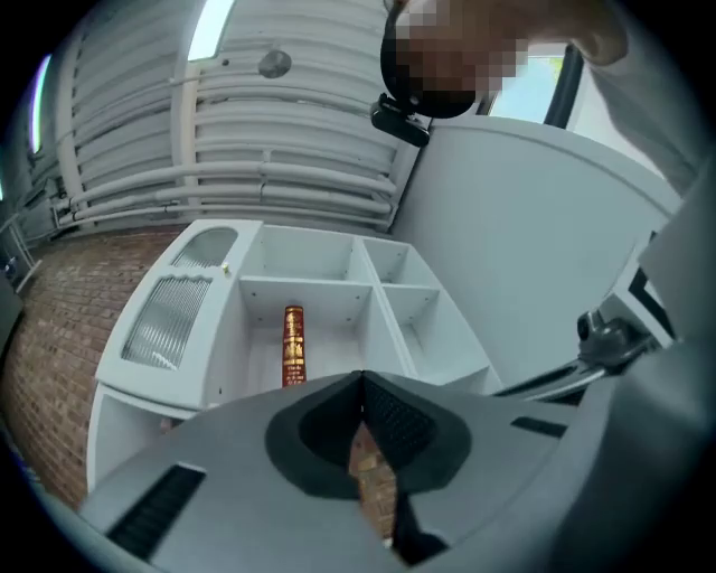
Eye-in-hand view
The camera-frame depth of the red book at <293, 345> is 38.5 centimeters.
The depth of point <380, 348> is 45.5 centimeters.
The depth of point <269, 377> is 45.5 centimeters.
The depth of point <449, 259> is 98.1 centimeters.
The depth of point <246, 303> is 45.3 centimeters.
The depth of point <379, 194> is 144.4 centimeters.
